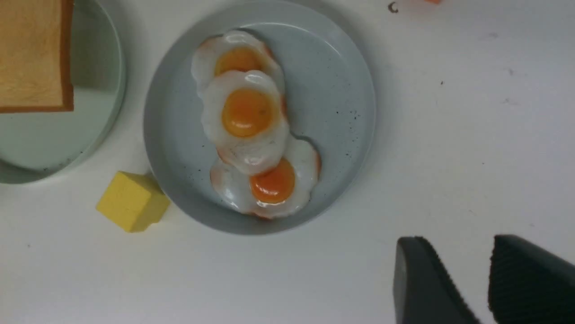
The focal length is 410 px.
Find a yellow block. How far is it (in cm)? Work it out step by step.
Position in the image: (134, 203)
Edge pixels: (108, 186), (160, 218)
Size in pixels = √((160 − 108)² + (218 − 186)²) = 61 px
True size ≈ 4.7 cm
Depth = focal length × true size ÷ size in pixels = 410 × 4.7 ÷ 61 = 31.6 cm
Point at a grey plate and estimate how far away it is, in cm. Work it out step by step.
Position in the image: (330, 95)
Edge pixels: (146, 106), (374, 129)
Size in pixels = √((374 − 146)² + (129 − 106)²) = 229 px
True size ≈ 18.7 cm
Depth = focal length × true size ÷ size in pixels = 410 × 18.7 ÷ 229 = 33.5 cm
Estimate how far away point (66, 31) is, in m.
0.33
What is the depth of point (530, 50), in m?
0.30
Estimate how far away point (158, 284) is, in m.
0.33
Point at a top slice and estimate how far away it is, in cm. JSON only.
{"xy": [37, 90], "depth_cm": 32.8}
